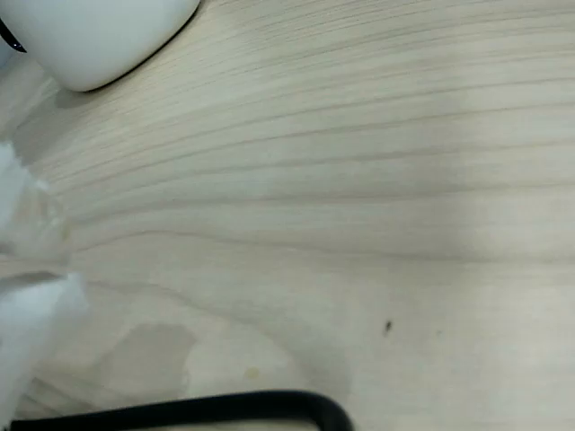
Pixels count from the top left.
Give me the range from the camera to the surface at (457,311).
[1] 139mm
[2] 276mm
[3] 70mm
[3] 70mm
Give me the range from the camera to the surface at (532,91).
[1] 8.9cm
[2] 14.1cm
[1] 8.9cm
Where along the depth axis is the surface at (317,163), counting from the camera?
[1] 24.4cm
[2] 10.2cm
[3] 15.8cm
[2] 10.2cm
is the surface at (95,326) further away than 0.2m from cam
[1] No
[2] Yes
[1] No
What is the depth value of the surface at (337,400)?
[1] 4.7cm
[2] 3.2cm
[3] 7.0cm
[3] 7.0cm
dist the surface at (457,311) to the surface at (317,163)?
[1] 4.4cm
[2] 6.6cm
[1] 4.4cm
